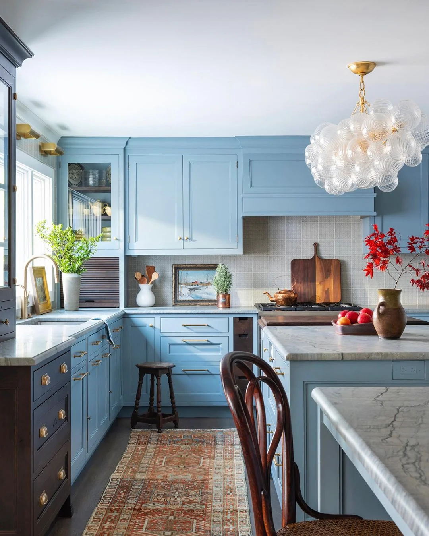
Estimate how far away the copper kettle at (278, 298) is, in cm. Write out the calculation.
Edges: (263, 293), (296, 294)
Real span ≈ 29.2 cm
Span in the image = sqrt((296 - 263)^2 + (294 - 293)^2) = 33 px
Focal length ≈ 500 px
Depth = focal length * real span / span in the image = 500 * 29.2 / 33 = 442.4 cm
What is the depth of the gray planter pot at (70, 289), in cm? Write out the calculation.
Edges: (71, 273), (71, 311)
Real span ≈ 31.5 cm
Span in the image = 311 - 273 = 38 px
Depth = focal length * real span / span in the image = 500 * 31.5 / 38 = 414.5 cm
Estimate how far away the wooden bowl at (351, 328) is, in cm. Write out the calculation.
Edges: (333, 327), (375, 330)
Real span ≈ 21.9 cm
Span in the image = sqrt((375 - 333)^2 + (330 - 327)^2) = 42 px
Depth = focal length * real span / span in the image = 500 * 21.9 / 42 = 260.7 cm
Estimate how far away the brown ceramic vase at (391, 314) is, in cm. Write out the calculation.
Edges: (389, 289), (389, 339)
Real span ≈ 24.7 cm
Span in the image = 339 - 289 = 50 px
Depth = focal length * real span / span in the image = 500 * 24.7 / 50 = 247.0 cm
